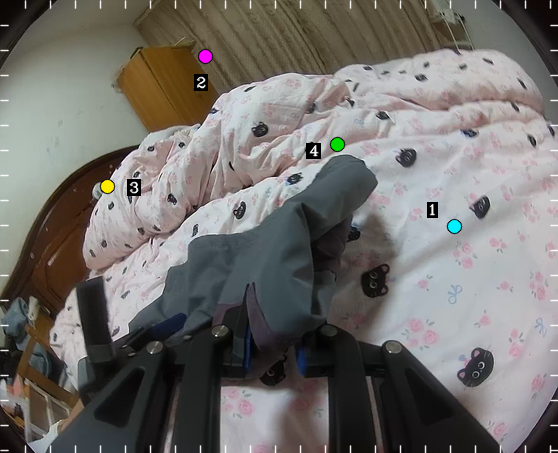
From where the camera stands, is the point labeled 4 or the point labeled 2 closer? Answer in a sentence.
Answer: The point labeled 4 is nearer the lens.
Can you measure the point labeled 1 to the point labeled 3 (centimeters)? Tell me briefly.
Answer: Estimated: 96.4cm.
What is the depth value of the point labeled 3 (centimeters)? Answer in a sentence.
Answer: It's roughly 63.3cm from the lens.
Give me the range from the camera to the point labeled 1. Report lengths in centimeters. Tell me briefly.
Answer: 15.4cm from the camera.
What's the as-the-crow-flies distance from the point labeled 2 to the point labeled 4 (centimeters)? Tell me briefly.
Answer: Approximately 211.3cm.
